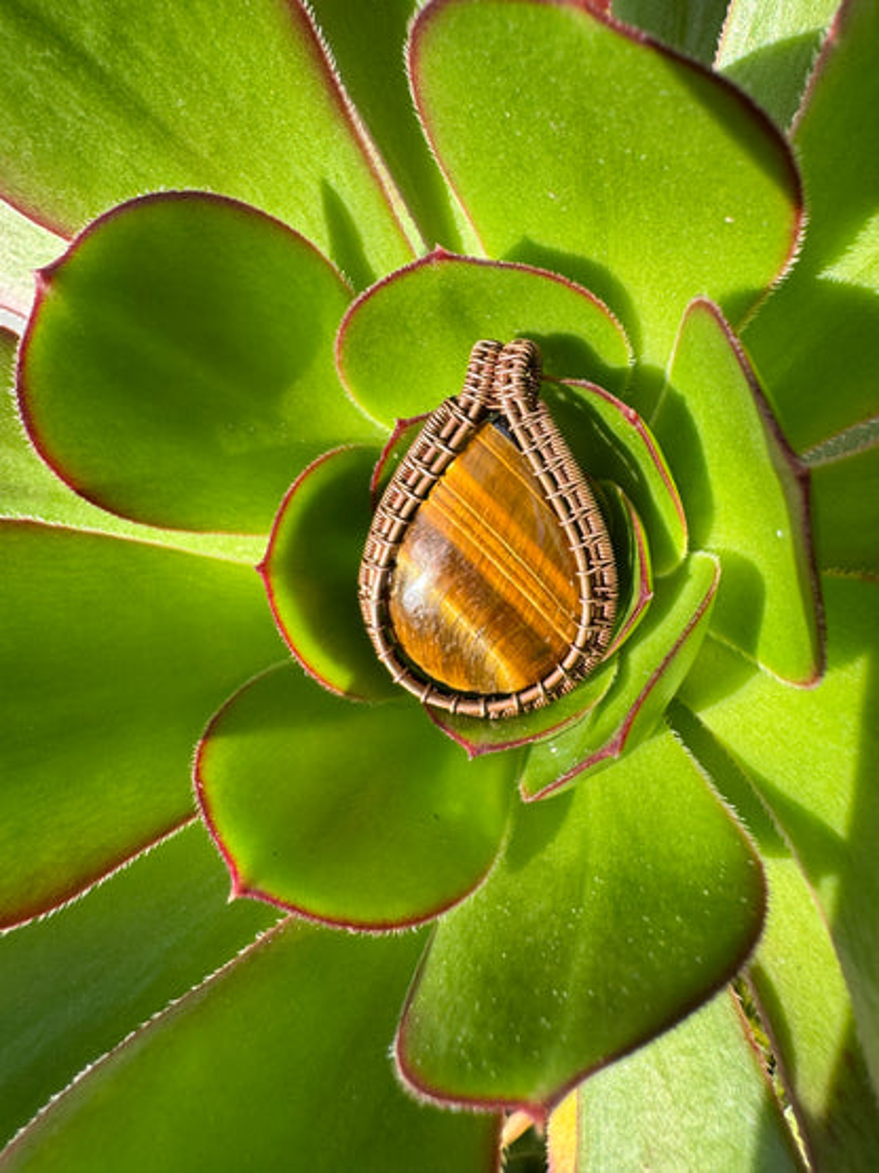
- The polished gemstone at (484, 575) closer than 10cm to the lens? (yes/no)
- No.
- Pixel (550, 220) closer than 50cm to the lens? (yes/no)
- Yes.
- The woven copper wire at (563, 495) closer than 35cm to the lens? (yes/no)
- Yes.
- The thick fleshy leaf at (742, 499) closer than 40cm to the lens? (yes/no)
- Yes.
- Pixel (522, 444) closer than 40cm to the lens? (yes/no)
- Yes.
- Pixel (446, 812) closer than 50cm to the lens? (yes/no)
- Yes.
